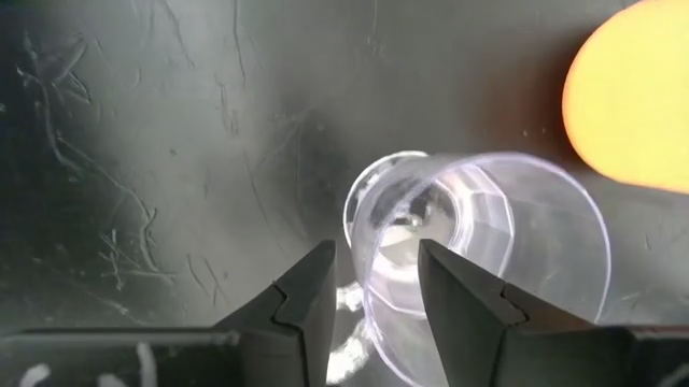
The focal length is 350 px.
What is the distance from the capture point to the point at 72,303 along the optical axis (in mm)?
169

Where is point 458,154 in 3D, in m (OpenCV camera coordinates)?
(0.057, -0.022, 0.178)

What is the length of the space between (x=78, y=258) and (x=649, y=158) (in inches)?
9.87

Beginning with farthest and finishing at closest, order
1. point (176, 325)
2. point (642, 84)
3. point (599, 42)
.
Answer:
point (176, 325)
point (599, 42)
point (642, 84)

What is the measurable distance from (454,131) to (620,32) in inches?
2.99

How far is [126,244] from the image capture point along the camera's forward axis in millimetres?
167

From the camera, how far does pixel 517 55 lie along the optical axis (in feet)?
0.57

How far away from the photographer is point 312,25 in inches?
6.32

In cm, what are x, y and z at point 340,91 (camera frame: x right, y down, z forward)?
(-0.3, -5.0, 16.7)

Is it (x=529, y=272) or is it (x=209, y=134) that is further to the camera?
(x=209, y=134)

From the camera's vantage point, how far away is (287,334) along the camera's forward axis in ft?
0.17

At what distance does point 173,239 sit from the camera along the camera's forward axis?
0.555 feet

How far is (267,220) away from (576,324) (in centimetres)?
13.9

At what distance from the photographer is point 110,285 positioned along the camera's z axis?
169 millimetres

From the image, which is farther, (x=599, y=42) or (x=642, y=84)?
(x=599, y=42)

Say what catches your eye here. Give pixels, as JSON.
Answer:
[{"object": "glass cup", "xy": [473, 253]}]

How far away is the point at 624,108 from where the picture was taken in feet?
0.44

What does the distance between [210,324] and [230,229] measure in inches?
2.03
